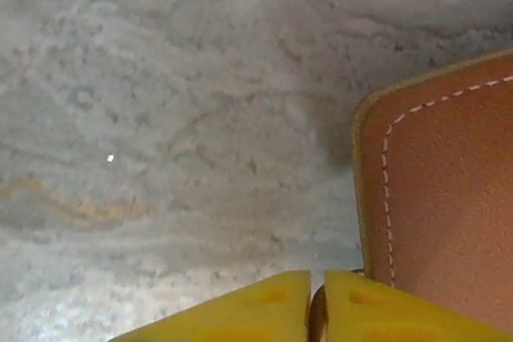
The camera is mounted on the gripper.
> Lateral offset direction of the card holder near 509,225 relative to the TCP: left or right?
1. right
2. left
1. right
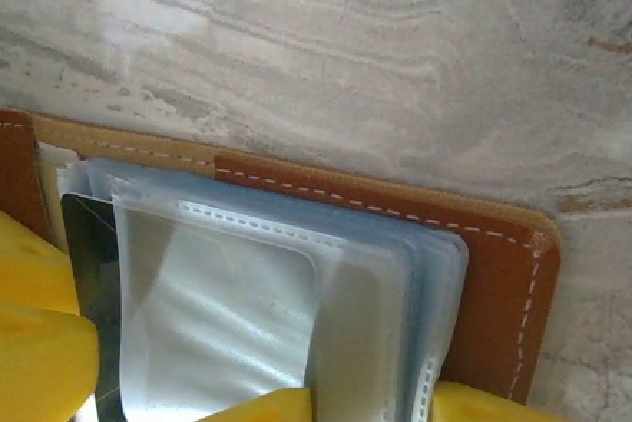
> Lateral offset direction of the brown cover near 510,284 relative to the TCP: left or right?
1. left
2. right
2. right
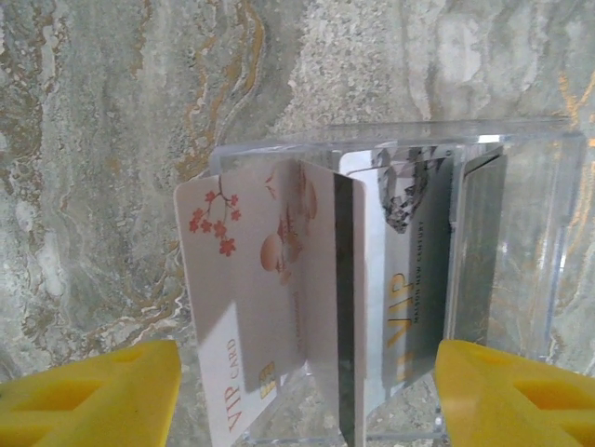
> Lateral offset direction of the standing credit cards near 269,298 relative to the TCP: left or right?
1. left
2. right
1. left
